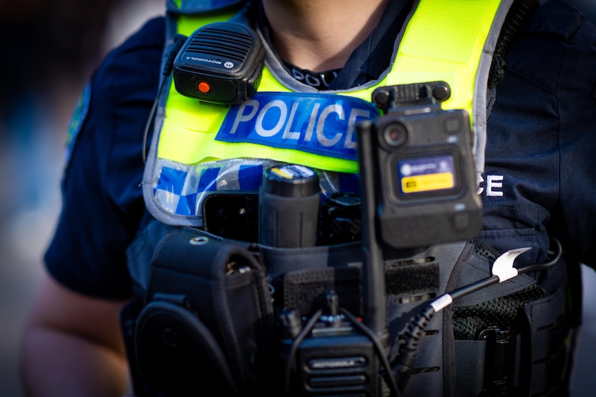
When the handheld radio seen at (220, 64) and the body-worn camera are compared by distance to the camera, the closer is the body-worn camera.
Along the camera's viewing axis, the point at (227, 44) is 0.772 m out.
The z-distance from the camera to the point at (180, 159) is 0.765 m.
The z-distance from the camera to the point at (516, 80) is 0.729 m.
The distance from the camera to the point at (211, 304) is 0.645 m.
